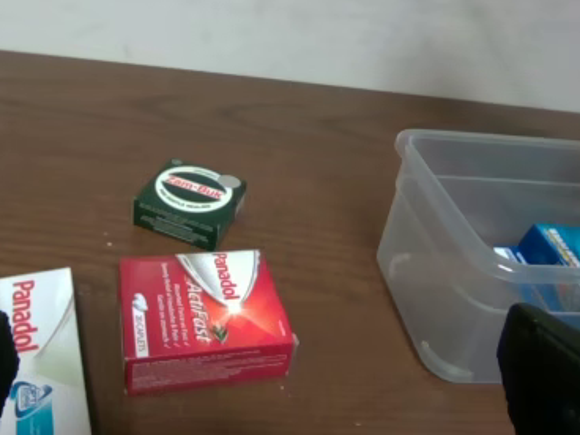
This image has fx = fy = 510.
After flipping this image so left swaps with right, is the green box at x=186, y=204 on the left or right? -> right
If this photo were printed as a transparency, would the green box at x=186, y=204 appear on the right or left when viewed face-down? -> right
